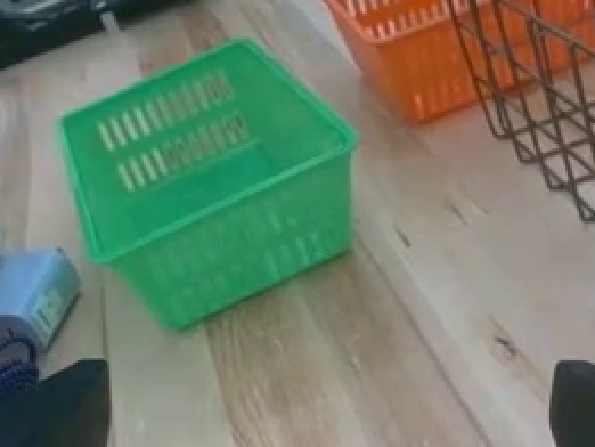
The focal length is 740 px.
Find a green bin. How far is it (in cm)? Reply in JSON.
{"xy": [204, 176], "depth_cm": 41.2}
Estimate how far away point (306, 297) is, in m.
0.312
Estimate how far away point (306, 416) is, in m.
0.263
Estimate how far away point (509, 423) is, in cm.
23.6
